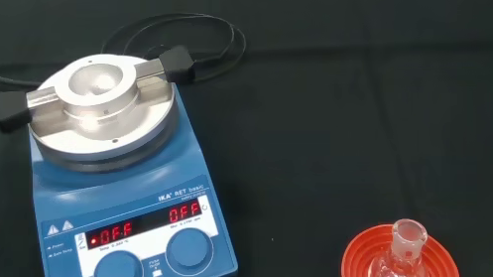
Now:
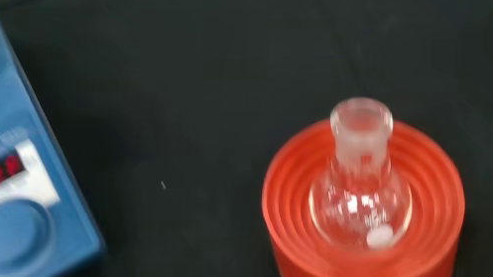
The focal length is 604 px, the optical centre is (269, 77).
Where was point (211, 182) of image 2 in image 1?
[303, 244]
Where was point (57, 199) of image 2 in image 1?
[216, 234]
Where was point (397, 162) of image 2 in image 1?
[425, 260]
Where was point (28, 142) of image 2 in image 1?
[205, 196]
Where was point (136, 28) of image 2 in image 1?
[262, 124]
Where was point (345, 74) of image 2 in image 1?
[399, 191]
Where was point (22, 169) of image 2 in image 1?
[200, 212]
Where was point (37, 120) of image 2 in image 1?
[210, 182]
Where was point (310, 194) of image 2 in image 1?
[370, 267]
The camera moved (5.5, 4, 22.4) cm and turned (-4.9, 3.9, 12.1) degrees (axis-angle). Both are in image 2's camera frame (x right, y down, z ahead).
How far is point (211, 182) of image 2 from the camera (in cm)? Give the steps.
Match in image 1: (303, 244)
Lens distortion: small
With the camera's turn undone = (303, 244) rotated by (4.9, -3.9, -12.1) degrees = (290, 183)
Disparity in x = 290 - 211 = 79 px
Pixels from centre = 290 - 269 = 21 px
Depth = (focal length * move right - pixels from centre * move ahead) / disparity = (604 * 5.5 - 21 * 22.4) / 79 = (3322 - 470.4) / 79 = 2851.6 / 79 = 36.1 cm
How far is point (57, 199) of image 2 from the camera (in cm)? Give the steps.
Match in image 1: (216, 234)
Lens distortion: small
With the camera's turn undone = (216, 234) rotated by (4.9, -3.9, -12.1) degrees = (204, 193)
Disparity in x = 204 - 57 = 147 px
Pixels from centre = 204 - 269 = -65 px
Depth = (focal length * move right - pixels from centre * move ahead) / disparity = (604 * 5.5 - (-65) * 22.4) / 147 = (3322 - (-1456)) / 147 = 4778 / 147 = 32.5 cm
